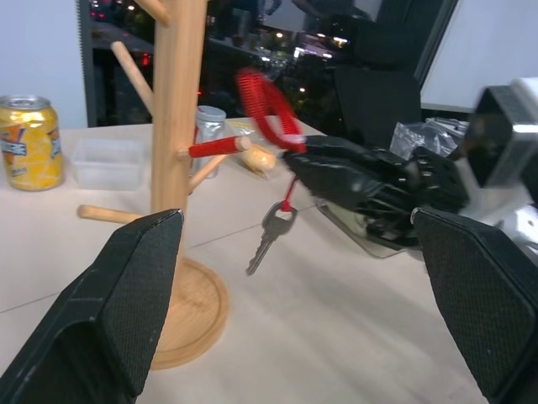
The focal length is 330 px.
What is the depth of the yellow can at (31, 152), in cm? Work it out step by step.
Physical span ≈ 12.8 cm
Endpoints: (23, 95), (37, 191)
Span in pixels = √((37 - 23)² + (191 - 95)²) = 97 px
Distance from the camera = focal length · physical span / span in pixels = 330 · 12.8 / 97 = 43.5 cm
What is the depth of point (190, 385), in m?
0.277
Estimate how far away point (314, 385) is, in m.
0.297
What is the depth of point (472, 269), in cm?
7.2
